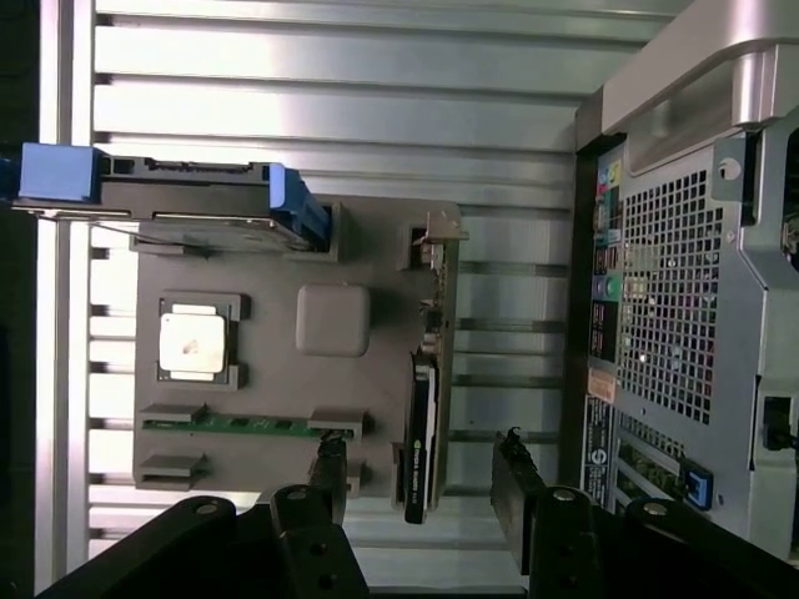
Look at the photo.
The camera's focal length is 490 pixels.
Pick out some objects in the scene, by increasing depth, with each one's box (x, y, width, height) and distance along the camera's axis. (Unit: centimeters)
- silver CPU chip: [160, 306, 67, 75]; 31.9 cm
- green RAM stick: [142, 413, 183, 25]; 32.0 cm

